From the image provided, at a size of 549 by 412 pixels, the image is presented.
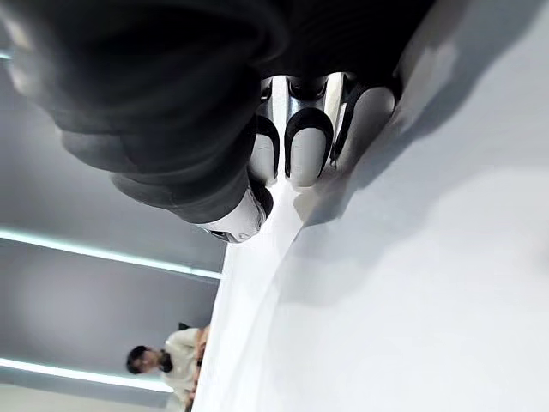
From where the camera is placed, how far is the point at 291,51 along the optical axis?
0.231 feet

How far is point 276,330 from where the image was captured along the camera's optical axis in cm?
14.7

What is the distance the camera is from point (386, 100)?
87 millimetres

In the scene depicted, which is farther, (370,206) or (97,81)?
(370,206)

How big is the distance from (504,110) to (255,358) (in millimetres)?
169

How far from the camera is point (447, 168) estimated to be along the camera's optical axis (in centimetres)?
6.9

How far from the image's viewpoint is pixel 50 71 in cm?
4.4

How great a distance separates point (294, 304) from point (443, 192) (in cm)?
8.9

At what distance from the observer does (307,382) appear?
0.109 metres

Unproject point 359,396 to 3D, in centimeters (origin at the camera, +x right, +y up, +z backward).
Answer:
(2.9, -5.6, -8.0)

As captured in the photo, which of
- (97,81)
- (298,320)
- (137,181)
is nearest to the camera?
(97,81)

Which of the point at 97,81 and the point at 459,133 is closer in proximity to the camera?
the point at 97,81

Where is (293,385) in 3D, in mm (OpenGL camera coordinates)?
(12, -77, -118)

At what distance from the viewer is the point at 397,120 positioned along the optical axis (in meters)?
0.090

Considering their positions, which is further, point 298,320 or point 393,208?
point 298,320

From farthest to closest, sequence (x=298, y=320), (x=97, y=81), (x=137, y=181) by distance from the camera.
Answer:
(x=298, y=320), (x=137, y=181), (x=97, y=81)

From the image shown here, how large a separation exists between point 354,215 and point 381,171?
0.76 inches

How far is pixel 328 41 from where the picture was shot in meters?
0.070

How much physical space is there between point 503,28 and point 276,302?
0.478 feet

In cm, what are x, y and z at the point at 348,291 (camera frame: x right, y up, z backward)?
(3.0, -2.8, -9.7)

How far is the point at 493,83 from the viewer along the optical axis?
0.061 meters

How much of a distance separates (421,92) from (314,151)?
0.126ft
